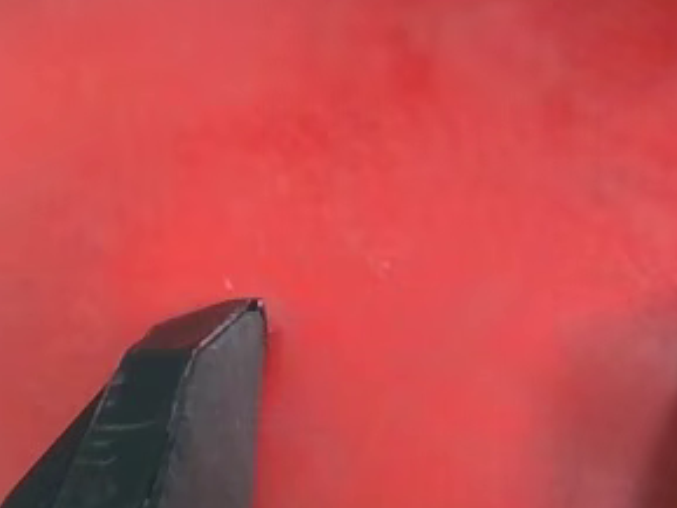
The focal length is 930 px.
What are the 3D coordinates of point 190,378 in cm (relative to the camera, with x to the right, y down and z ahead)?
(-1.2, 1.0, 7.8)

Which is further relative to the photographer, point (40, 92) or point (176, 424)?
point (40, 92)

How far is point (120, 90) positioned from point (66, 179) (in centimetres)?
1.5

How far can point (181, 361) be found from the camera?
0.080 meters

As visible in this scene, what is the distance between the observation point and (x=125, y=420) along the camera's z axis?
0.240 ft

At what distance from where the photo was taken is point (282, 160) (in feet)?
0.401

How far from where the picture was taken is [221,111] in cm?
12.6

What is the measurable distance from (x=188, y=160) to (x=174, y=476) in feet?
0.201

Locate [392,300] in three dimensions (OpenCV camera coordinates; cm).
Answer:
(0.7, 0.6, 11.2)

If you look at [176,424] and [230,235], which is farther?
[230,235]

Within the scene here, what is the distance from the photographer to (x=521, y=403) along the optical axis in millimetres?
104

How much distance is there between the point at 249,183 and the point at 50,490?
0.059m

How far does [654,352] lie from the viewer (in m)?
0.106

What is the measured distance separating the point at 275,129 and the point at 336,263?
2.2 centimetres

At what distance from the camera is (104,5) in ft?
0.445

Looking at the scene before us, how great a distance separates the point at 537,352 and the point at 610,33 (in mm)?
48

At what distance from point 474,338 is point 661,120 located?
40 mm

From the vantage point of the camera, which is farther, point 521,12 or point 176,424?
point 521,12

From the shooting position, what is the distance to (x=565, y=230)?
0.374ft

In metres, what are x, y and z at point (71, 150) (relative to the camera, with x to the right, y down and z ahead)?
(-0.035, -0.014, 0.125)

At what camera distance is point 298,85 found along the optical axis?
0.127m
